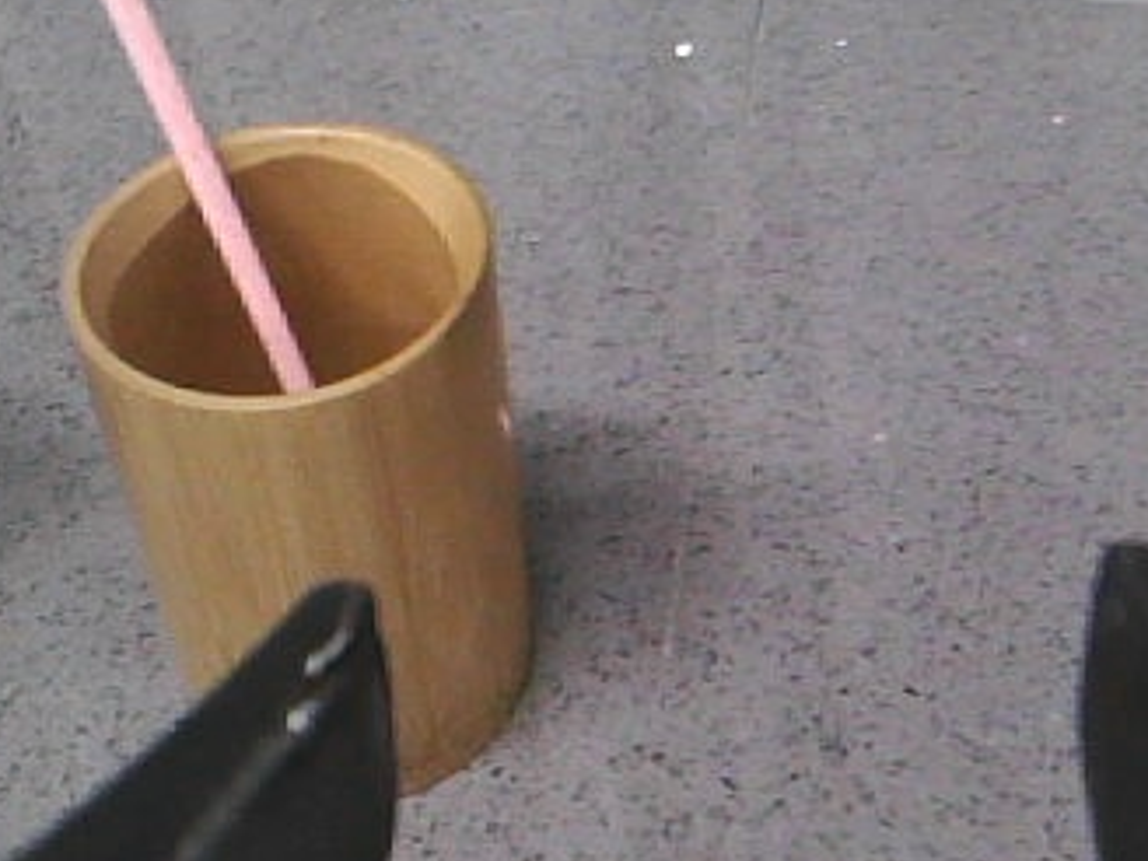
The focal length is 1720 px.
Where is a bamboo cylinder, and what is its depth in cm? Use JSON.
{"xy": [372, 474], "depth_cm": 31.2}
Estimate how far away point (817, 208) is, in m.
0.54
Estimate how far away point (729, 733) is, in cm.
39.7
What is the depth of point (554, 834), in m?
0.38
